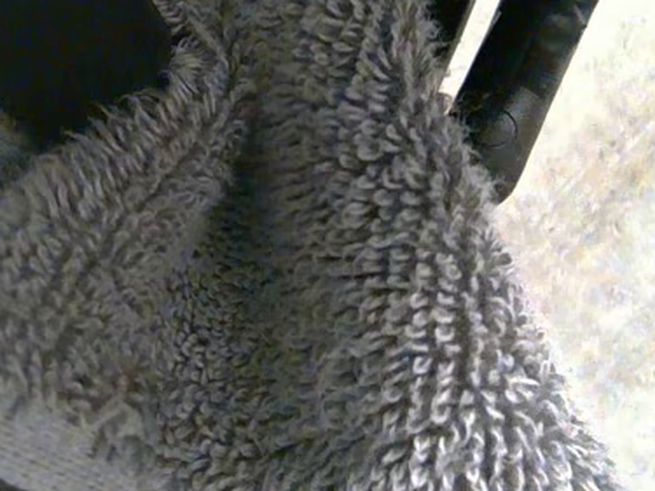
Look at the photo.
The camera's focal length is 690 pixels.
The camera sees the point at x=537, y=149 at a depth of 73cm.
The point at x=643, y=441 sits 66cm from the camera.
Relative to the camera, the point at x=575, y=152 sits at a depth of 71cm.
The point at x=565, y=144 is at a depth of 71cm.
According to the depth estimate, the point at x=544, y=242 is 72cm from the camera.
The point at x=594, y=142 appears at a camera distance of 70cm.
